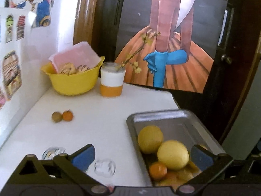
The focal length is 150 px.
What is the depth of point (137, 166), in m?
0.28
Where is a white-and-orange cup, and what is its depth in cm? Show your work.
Position in the image: (112, 82)
Edge pixels: (112, 97), (113, 62)
Span in the image = √((113 − 112)² + (97 − 62)²) = 35 px
Real span ≈ 12.0 cm
Distance = focal length × real span ÷ span in the image = 150 × 12.0 ÷ 35 = 51.4 cm
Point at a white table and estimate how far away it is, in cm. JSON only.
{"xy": [93, 114], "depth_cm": 40.3}
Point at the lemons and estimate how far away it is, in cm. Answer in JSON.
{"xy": [173, 157], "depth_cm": 26.4}
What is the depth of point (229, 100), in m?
0.85
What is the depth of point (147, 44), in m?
0.76
